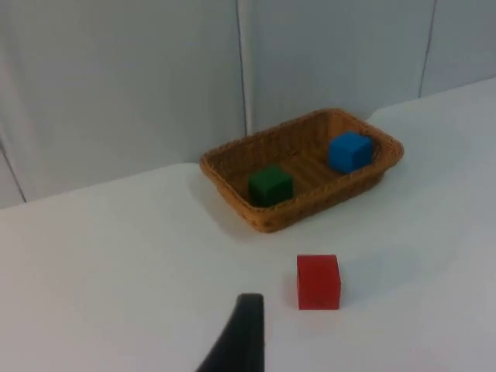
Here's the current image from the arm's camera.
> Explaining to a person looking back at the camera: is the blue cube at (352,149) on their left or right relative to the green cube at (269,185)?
left
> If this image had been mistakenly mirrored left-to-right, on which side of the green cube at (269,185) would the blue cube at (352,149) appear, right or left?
left
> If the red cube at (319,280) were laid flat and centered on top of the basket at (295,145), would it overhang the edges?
no
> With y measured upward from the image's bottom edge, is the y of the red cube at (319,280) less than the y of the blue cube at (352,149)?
yes
